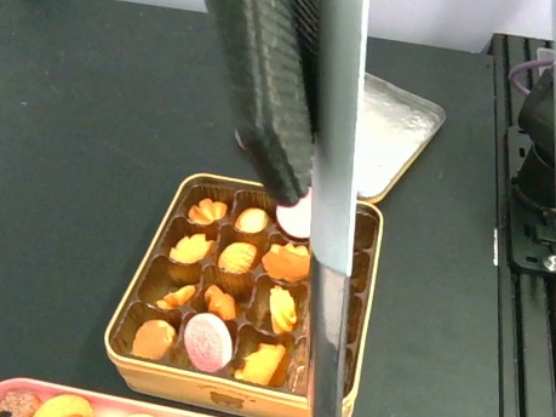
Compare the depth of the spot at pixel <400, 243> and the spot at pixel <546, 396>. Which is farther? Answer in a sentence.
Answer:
The spot at pixel <400, 243> is the more distant one.
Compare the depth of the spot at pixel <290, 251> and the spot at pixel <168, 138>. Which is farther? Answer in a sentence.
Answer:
The spot at pixel <168, 138> is the more distant one.
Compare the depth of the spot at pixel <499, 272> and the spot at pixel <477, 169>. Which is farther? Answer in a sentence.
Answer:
The spot at pixel <477, 169> is the more distant one.
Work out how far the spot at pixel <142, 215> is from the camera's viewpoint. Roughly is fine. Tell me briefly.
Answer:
About 53 centimetres.
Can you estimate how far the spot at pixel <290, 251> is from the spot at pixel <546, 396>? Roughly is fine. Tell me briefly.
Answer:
Estimated: 23 centimetres.
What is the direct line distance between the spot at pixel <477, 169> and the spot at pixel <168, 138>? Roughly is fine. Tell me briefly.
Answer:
Somewhere around 34 centimetres.
